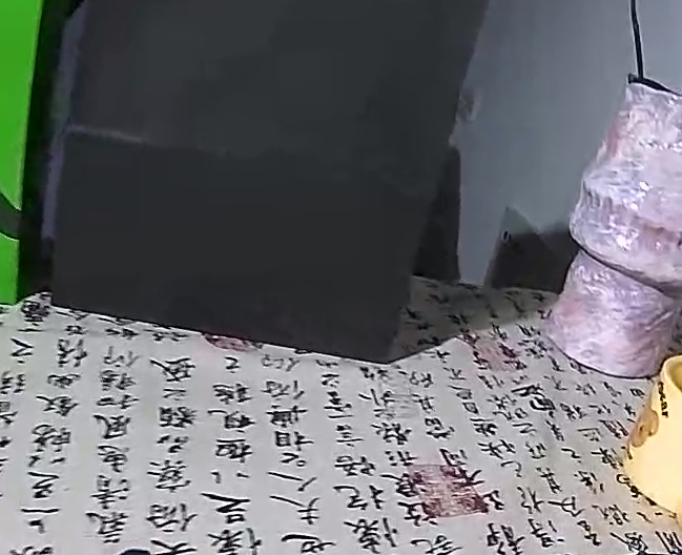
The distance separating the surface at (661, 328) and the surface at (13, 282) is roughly 54 cm.
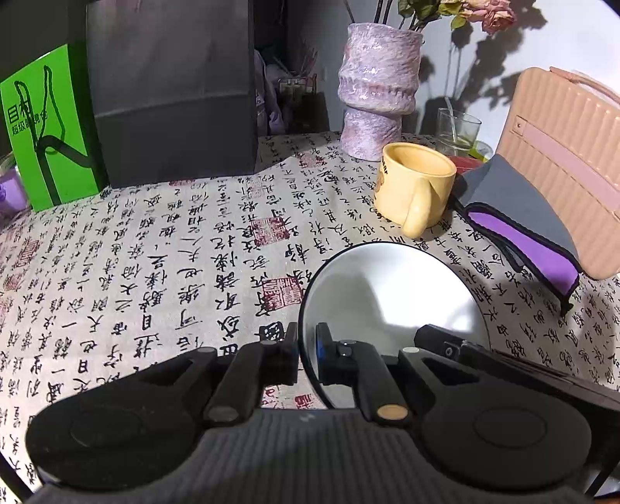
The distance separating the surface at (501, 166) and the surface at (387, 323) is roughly 34 cm.
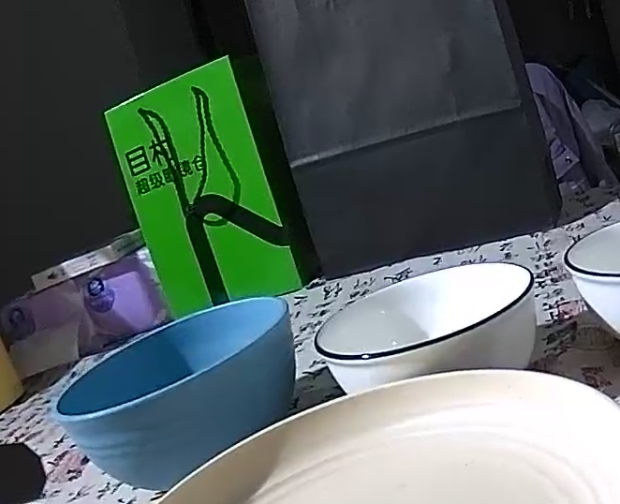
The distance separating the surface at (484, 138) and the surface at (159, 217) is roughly 40 cm.
